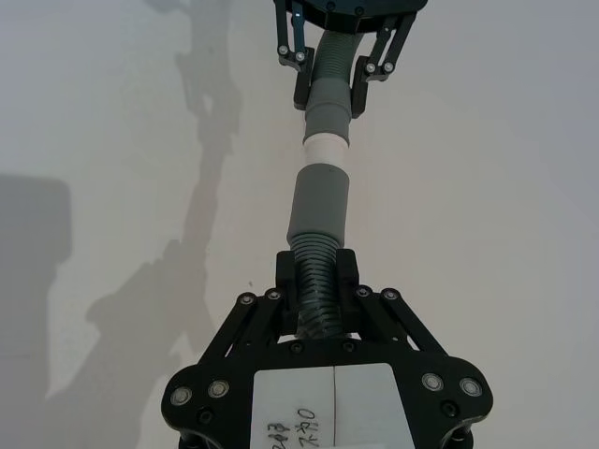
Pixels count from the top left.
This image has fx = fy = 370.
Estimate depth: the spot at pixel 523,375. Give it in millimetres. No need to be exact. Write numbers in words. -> Three hundred seventy-four millimetres.
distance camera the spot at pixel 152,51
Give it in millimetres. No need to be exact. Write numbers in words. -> Two hundred seventy millimetres.
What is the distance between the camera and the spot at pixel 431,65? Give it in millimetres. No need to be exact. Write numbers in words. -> Four hundred eighty-two millimetres.
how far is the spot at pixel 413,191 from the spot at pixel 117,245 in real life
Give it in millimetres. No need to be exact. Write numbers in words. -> Three hundred fifty-five millimetres.
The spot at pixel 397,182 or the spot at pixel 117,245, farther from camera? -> The spot at pixel 397,182.
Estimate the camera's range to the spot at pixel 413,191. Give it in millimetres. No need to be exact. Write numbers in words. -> Four hundred sixty-two millimetres.
